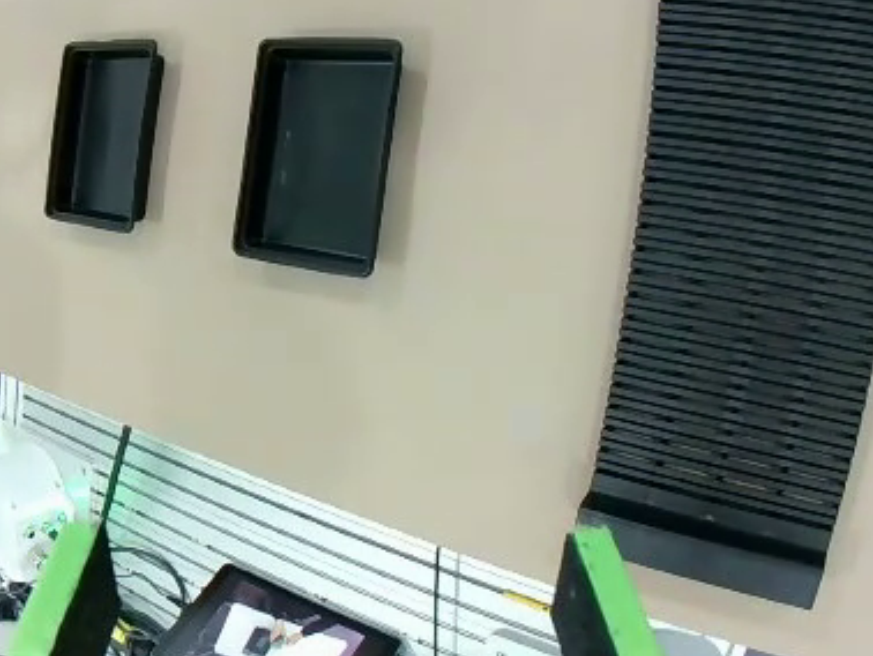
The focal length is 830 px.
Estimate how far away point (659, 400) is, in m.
0.531
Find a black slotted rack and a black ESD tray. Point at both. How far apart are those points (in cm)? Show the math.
Black slotted rack: at (756, 287), depth ≈ 49.1 cm
Black ESD tray: at (315, 167), depth ≈ 69.9 cm
Offset in the image plane ≈ 31.0 cm
Depth offset = 69.9 − 49.1 = 20.8 cm
Distance = √(offset in the image plane² + depth offset²) = √(31.0² + 20.8²) = 37.3 cm
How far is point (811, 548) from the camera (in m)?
0.469
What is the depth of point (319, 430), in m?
0.713
